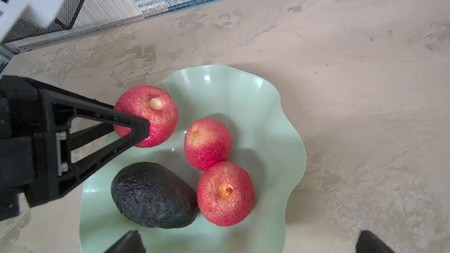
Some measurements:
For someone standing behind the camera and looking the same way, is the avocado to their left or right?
left
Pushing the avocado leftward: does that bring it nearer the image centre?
no
